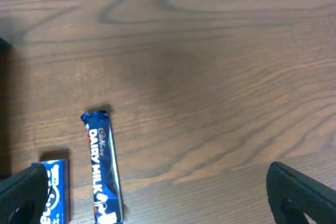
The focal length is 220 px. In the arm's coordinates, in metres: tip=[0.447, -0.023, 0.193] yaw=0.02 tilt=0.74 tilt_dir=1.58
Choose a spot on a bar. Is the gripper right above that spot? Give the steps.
Bar: at (103, 169)
Going straight down, the gripper lands at: (151, 174)
Offset right in the image ≈ -0.058 m
Offset up in the image ≈ 0.005 m
Image right, in the arm's axes = (cos(yaw), sin(yaw)) = (cos(0.02), sin(0.02)) = (1.000, 0.020)
Image up, in the arm's axes = (-sin(yaw), cos(yaw)) = (-0.020, 1.000)
Move = offset right · image right + offset up · image up = -0.058 · (1.000, 0.020) + 0.005 · (-0.020, 1.000) = (-0.058, 0.004) m
Goal = tip + move = (0.447, -0.023) + (-0.058, 0.004) = (0.389, -0.019) m
Distance to move = √((-0.058)² + 0.004²) = 0.058 m
Lined up (within 0.02 m)? 0.058 ≥ 0.02, so no
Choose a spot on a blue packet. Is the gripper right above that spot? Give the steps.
Blue packet: at (54, 193)
Going straight down, the gripper lands at: (151, 174)
Offset right in the image ≈ -0.113 m
Offset up in the image ≈ -0.023 m
Image right, in the arm's axes = (cos(yaw), sin(yaw)) = (cos(0.02), sin(0.02)) = (1.000, 0.020)
Image up, in the arm's axes = (-sin(yaw), cos(yaw)) = (-0.020, 1.000)
Move = offset right · image right + offset up · image up = -0.113 · (1.000, 0.020) + (-0.023) · (-0.020, 1.000) = (-0.113, -0.025) m
Goal = tip + move = (0.447, -0.023) + (-0.113, -0.025) = (0.334, -0.048) m
Distance to move = √((-0.113)² + (-0.025)²) = 0.116 m
Lined up (within 0.02 m)? 0.116 ≥ 0.02, so no
